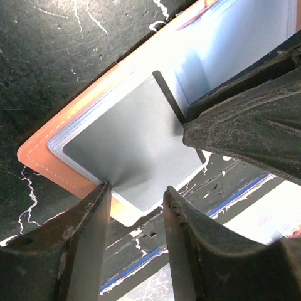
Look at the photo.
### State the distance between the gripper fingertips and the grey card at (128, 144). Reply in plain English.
0.025 metres, roughly.

